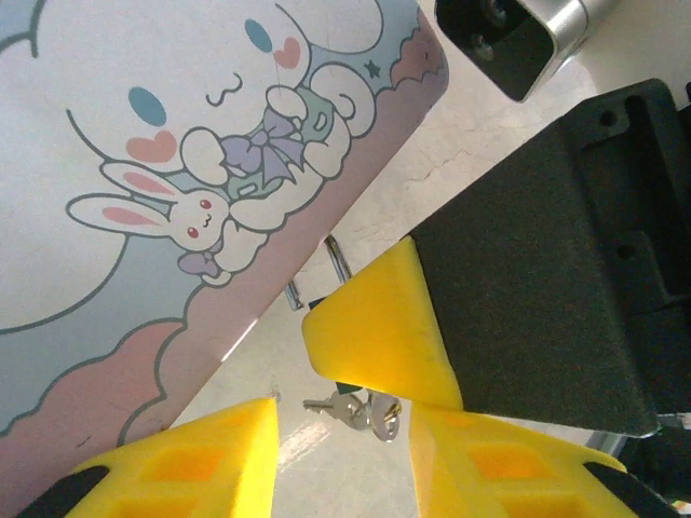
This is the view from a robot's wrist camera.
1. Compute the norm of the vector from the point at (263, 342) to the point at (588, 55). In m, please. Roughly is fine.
0.14
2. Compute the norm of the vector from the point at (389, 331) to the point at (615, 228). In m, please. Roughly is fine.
0.05
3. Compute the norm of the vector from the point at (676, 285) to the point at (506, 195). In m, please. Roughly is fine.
0.03
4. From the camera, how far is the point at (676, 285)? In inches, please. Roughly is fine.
3
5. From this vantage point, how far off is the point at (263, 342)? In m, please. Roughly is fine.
0.17
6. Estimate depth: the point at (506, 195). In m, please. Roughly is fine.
0.08
